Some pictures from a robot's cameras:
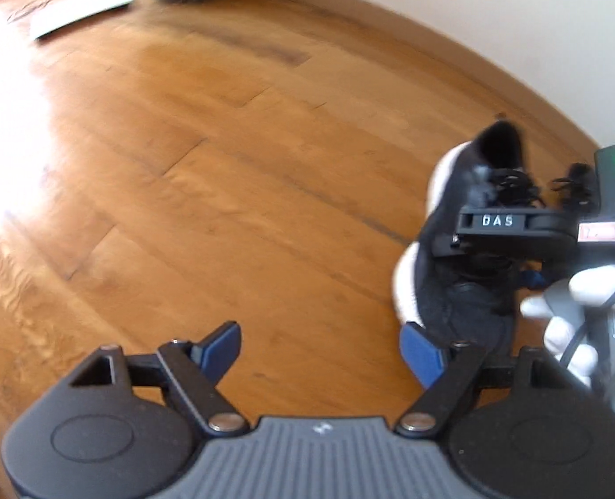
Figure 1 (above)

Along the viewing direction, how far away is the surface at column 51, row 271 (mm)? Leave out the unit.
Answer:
251
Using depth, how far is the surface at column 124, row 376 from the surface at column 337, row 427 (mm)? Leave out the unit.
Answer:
57
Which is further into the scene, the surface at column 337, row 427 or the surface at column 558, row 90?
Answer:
surface at column 558, row 90
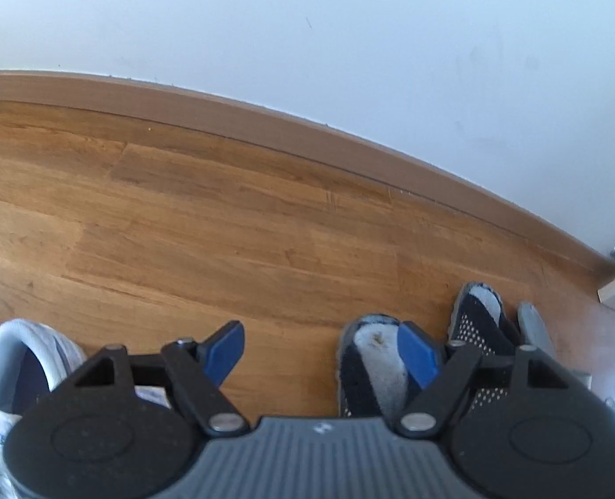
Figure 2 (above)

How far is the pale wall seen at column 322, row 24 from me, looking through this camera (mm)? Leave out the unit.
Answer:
340
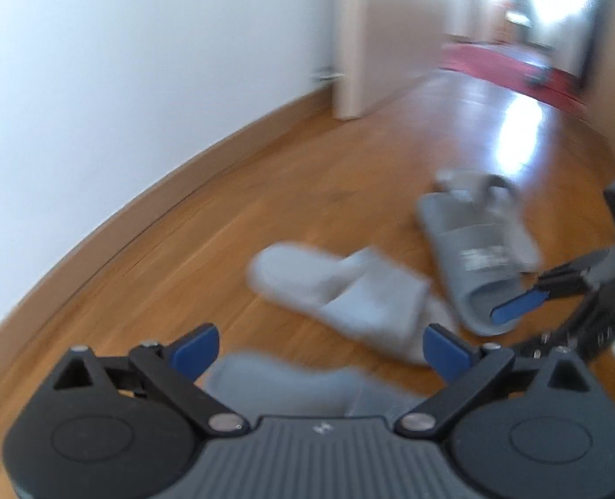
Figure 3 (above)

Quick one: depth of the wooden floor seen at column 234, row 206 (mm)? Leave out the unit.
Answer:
605
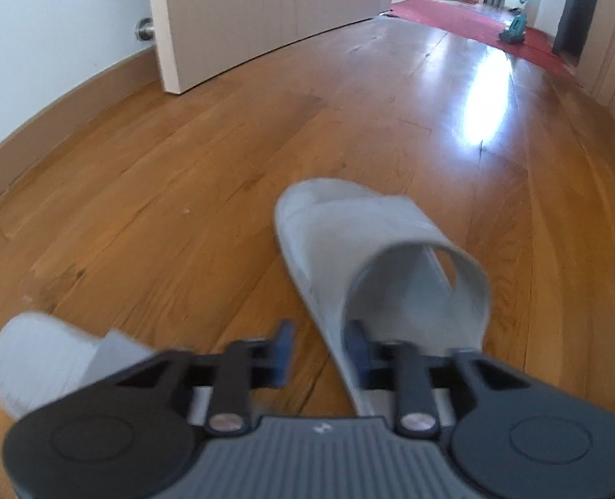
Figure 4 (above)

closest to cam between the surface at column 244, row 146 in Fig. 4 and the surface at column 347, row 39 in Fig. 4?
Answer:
surface at column 244, row 146 in Fig. 4
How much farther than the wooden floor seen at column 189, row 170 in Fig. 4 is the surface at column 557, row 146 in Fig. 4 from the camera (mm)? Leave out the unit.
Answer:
73
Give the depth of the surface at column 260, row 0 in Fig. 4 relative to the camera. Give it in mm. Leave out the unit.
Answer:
427
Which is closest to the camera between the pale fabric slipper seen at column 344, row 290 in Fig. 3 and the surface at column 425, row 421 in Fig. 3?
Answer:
surface at column 425, row 421 in Fig. 3
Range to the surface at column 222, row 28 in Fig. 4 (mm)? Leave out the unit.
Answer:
404
